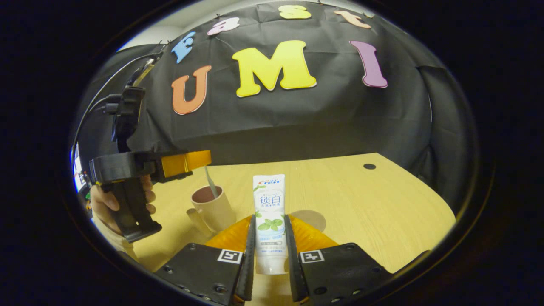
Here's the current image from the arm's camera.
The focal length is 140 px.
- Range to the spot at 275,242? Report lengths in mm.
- Around 97 millimeters.
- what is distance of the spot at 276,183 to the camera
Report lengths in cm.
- Looks like 14 centimeters.
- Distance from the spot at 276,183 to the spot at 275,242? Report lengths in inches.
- I'd say 3 inches.
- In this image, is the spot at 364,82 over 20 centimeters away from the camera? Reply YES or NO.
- YES
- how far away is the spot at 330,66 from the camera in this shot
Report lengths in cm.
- Estimated at 41 centimeters.
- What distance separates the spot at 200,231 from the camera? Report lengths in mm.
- The camera is 239 millimeters from the spot at 200,231.
